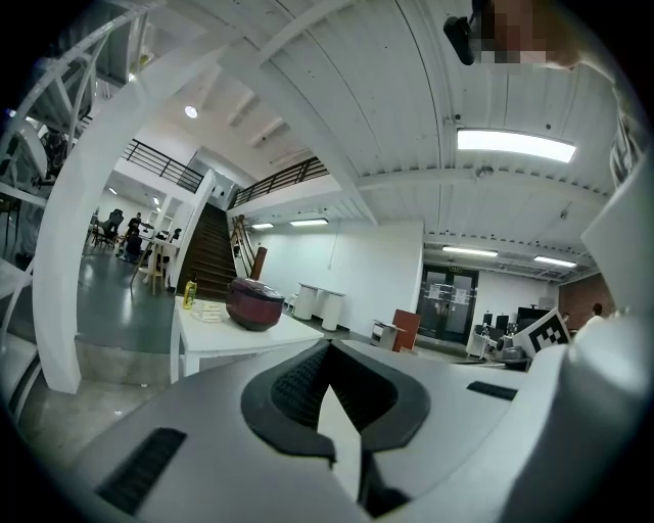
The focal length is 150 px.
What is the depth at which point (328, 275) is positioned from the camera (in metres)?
3.706

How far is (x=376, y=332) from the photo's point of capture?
2386mm

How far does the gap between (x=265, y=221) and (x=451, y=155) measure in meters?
5.601

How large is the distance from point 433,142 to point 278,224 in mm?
5108

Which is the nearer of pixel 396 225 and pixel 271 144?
pixel 396 225

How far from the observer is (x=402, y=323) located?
2.481 meters

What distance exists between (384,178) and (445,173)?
2.741ft

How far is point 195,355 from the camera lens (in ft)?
1.318

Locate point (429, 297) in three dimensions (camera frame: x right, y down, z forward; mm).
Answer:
(3463, 1150, 4562)

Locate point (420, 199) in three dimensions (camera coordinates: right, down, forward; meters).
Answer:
(1.631, -1.109, 2.328)

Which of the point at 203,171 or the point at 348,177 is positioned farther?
the point at 203,171

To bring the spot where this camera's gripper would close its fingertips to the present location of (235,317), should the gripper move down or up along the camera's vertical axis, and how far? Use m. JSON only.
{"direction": "down", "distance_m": 0.213}

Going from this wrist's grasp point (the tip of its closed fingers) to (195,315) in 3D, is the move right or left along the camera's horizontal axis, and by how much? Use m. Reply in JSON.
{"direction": "left", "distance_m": 0.648}

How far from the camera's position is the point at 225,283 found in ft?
10.112

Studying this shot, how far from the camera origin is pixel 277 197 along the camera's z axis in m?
3.507

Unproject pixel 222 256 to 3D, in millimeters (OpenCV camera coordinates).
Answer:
(-2767, -177, 3668)

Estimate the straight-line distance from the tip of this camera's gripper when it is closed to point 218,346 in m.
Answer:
0.600

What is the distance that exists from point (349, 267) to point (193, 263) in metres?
3.482

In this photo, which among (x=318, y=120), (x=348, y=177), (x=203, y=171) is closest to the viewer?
(x=318, y=120)

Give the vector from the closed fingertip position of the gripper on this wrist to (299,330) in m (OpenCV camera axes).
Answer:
(-0.182, 0.389, 0.856)

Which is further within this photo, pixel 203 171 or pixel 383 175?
pixel 203 171

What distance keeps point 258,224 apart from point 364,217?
3.640 m

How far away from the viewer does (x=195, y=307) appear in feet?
2.089

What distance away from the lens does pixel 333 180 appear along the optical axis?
8.379ft

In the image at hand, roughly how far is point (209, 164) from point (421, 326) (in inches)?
446.96

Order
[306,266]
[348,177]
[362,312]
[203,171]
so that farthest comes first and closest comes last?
[203,171] > [306,266] > [362,312] > [348,177]

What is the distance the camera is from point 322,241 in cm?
407.5
